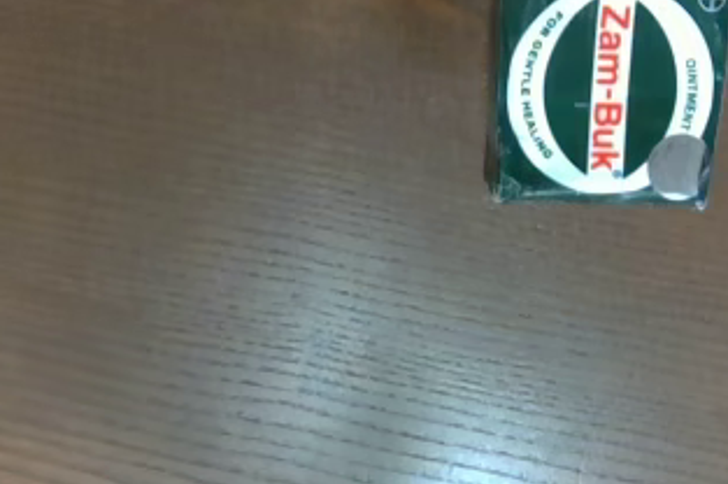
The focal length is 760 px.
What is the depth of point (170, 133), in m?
0.231
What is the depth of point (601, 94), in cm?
20.1
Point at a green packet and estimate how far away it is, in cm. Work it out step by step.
Position in the image: (612, 63)
Edges: (498, 75), (722, 94)
Size in pixels = √((722 - 498)² + (94 - 75)²) = 225 px
True size ≈ 6.0 cm
Depth = focal length · true size / size in pixels = 760 · 6.0 / 225 = 20.3 cm
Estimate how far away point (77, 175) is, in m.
0.236
